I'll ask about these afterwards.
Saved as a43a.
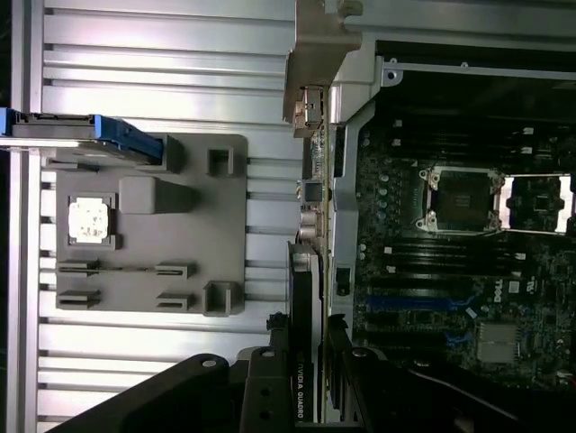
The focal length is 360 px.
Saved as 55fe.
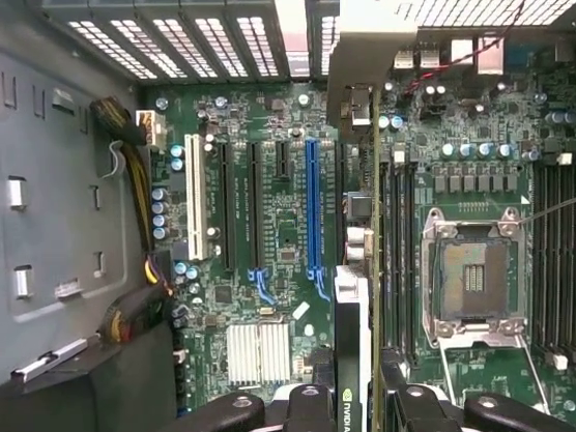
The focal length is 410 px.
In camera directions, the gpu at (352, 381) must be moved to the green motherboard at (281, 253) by 4.3cm left, 3.4cm up and 16.7cm forward.
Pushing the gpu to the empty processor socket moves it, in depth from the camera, farther
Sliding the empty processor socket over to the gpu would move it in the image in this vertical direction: down.
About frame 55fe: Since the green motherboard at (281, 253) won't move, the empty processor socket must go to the left in the image to meet it.
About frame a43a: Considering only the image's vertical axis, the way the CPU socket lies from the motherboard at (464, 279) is up.
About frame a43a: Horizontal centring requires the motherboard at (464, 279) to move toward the left.
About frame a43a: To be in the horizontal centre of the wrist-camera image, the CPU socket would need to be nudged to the left.
